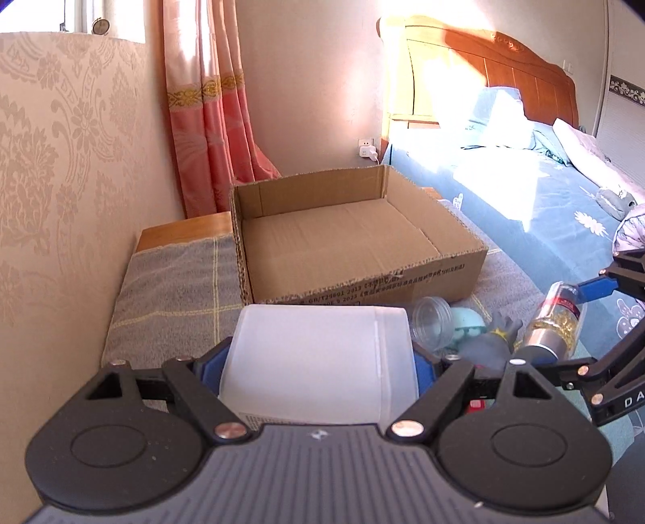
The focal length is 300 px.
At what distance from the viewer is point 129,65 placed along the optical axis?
15.60 inches

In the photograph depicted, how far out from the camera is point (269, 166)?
124.2 cm

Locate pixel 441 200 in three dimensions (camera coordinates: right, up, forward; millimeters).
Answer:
(228, 131, 516)

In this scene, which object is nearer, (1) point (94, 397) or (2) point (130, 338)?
(1) point (94, 397)

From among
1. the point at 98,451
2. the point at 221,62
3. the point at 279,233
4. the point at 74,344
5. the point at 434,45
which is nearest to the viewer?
the point at 98,451

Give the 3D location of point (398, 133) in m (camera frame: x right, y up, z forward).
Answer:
(0.372, 0.638, 1.260)

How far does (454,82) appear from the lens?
3.807 feet

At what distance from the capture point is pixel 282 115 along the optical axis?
1282mm

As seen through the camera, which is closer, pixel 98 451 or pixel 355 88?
pixel 98 451

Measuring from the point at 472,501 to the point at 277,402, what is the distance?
0.081 m

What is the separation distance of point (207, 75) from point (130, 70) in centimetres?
27.8

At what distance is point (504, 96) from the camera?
3.911ft

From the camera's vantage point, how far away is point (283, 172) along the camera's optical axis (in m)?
1.467

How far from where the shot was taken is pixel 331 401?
0.339 feet

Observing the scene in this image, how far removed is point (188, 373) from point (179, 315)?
0.257m

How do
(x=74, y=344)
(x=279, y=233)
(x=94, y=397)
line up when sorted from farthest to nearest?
(x=279, y=233)
(x=74, y=344)
(x=94, y=397)

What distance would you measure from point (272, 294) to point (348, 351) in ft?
0.700

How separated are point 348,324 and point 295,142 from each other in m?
1.428

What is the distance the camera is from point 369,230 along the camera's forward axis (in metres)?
0.415

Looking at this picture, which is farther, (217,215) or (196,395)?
(217,215)

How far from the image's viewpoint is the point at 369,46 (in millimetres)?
1146

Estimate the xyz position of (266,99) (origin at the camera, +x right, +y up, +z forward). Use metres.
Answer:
(-0.238, 0.786, 1.211)

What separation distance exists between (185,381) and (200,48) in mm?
845
